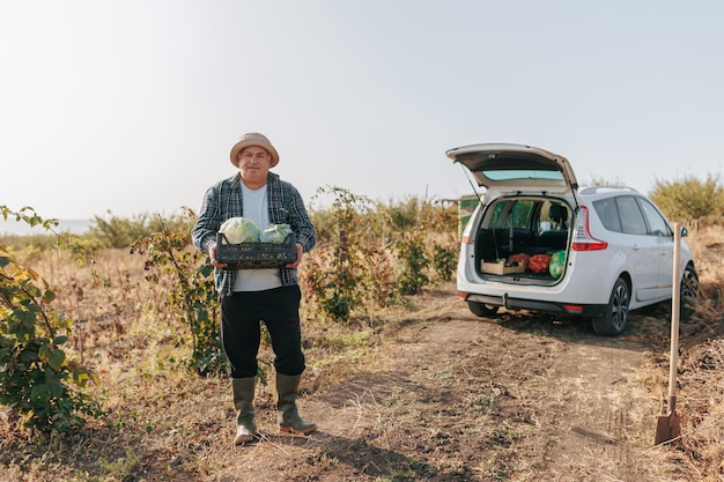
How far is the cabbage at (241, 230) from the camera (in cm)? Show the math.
Endpoints: (218, 230), (260, 230)
Physical span ≈ 25.0 cm
Span in the image = 260 - 218 = 42 px
Focal length ≈ 570 px
Distance = focal length * physical span / span in the image = 570 * 25.0 / 42 = 339.3 cm
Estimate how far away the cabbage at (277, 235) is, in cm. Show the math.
Endpoints: (260, 233), (291, 233)
Physical span ≈ 18.8 cm
Span in the image = 291 - 260 = 31 px
Distance = focal length * physical span / span in the image = 570 * 18.8 / 31 = 345.7 cm
